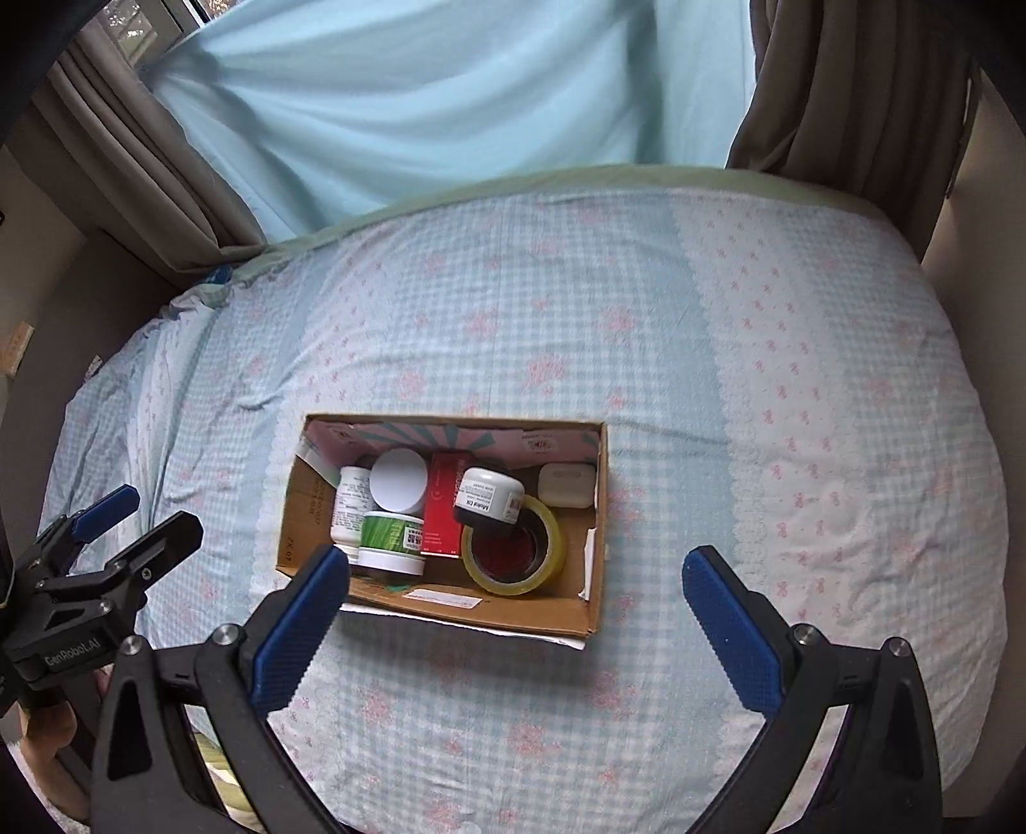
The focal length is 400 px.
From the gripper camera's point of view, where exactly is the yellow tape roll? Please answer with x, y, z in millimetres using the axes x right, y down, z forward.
3, 102, 343
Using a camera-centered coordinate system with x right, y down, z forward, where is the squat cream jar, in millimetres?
-19, 50, 314
